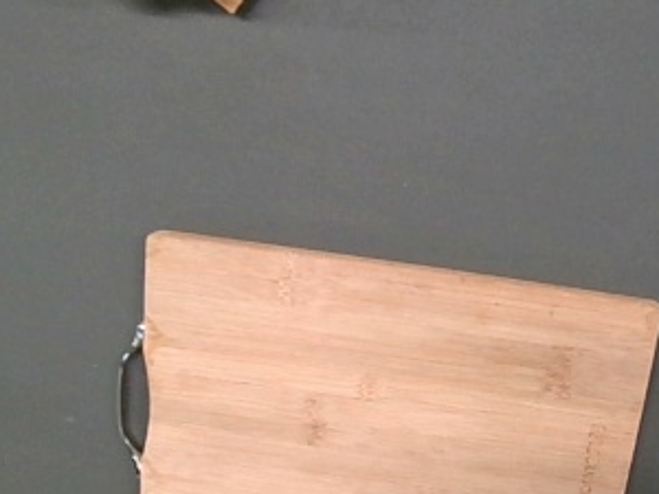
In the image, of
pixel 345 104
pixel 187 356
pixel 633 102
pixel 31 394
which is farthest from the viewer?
pixel 31 394

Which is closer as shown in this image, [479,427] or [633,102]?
[633,102]

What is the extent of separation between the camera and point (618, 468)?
533mm

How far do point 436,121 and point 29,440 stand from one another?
0.361m

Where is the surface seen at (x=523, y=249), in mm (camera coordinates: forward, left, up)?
(535, -124, -1)

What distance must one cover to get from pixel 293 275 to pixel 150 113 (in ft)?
0.437

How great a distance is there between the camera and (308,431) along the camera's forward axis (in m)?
0.570

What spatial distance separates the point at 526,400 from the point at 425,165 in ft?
0.537

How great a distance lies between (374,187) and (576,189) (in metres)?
0.127

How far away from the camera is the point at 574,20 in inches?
19.99

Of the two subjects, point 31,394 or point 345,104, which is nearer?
point 345,104

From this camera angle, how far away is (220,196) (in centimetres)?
56.7

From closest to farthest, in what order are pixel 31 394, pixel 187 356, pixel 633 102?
pixel 633 102 → pixel 187 356 → pixel 31 394

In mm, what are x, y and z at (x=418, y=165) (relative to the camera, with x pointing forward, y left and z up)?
(539, -57, 50)

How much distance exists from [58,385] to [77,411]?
0.022 metres

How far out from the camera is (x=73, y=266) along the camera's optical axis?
0.593 metres

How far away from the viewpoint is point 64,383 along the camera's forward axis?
61.0 cm

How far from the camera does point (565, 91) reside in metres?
0.515

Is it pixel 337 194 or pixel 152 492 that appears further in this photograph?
pixel 152 492

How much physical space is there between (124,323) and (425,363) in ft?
0.671

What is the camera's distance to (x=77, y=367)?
1.989 ft

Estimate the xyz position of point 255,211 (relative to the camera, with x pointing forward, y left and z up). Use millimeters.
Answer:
(564, 45, 21)

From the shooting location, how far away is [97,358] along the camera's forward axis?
602 mm
